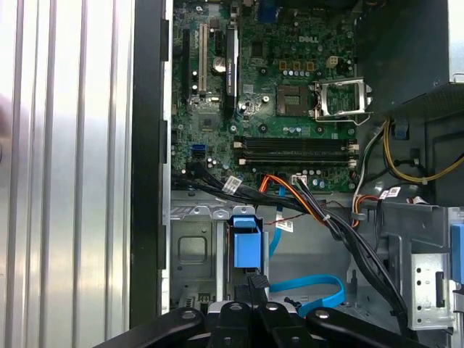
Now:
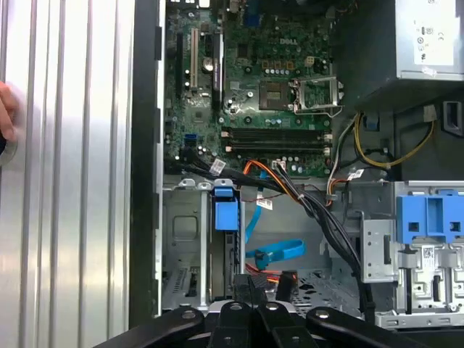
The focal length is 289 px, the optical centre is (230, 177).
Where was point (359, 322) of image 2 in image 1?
on the gripper
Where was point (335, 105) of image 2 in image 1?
[362, 111]
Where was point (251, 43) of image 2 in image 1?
[266, 41]
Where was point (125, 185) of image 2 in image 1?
[125, 201]
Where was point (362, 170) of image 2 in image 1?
[398, 188]
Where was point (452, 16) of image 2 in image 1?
out of view
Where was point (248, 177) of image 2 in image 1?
[266, 196]
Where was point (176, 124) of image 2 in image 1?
[182, 133]
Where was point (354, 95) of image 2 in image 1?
[385, 100]
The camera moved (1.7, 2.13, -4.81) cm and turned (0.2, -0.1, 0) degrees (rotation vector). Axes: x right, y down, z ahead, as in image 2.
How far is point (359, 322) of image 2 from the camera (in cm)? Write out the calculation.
Same point in image 1: it moves with the camera, so can't triangulate
Depth by eye ≈ 10.5 cm
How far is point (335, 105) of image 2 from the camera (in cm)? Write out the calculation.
Same point in image 1: (362, 111)
Lens distortion: small
Corrected for the turn = (362, 111) rotated by (-0.2, 0.1, 0) degrees = (363, 112)
Parallax in x = 363 − 335 = 28 px
Pixels from centre = 363 − 230 = 133 px
Depth = (focal length × move right − pixels from centre × move ahead) ÷ parallax = (289 × 1.7 − 133 × (-4.81)) ÷ 28 = (491.3 − (-639.73)) ÷ 28 = 1131.03 ÷ 28 = 40.4 cm
